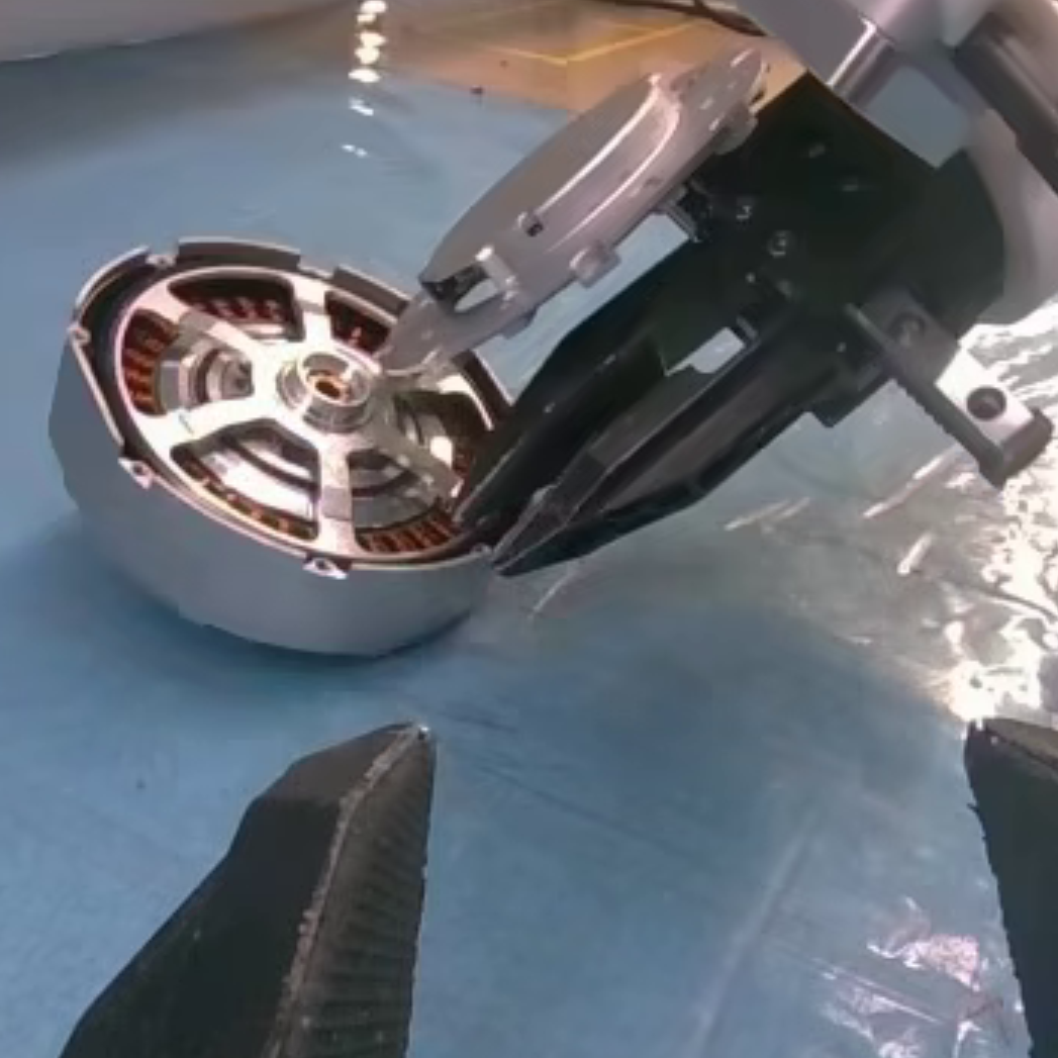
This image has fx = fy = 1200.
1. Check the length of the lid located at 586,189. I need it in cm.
My estimate is 7.7 cm.
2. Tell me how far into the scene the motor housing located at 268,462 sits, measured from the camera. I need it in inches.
About 8.6 in.
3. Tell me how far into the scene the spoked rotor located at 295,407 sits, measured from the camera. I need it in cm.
Maybe 22.5 cm.
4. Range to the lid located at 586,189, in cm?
About 18.6 cm from the camera.
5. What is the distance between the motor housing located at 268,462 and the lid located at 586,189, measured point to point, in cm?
Roughly 7.7 cm.
